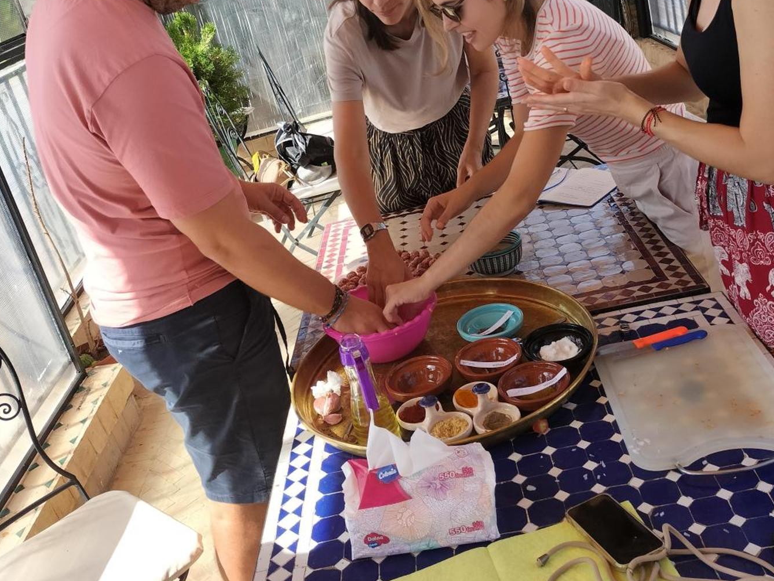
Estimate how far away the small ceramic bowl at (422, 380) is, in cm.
153.3
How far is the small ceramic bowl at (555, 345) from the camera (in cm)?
152.1
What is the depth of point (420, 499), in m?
1.162
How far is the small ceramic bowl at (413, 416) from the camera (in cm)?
141.2
